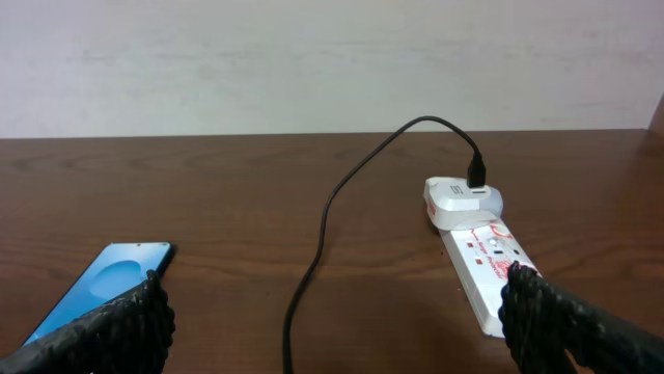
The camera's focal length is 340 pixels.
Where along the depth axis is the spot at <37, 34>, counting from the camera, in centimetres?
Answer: 54.4 cm
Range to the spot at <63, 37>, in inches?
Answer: 21.5 in
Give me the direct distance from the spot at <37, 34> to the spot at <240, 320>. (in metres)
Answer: 0.597 m
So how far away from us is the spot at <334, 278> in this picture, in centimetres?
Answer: 32.1 cm
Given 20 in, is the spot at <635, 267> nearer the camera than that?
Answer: Yes
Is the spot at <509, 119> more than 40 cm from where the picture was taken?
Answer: Yes
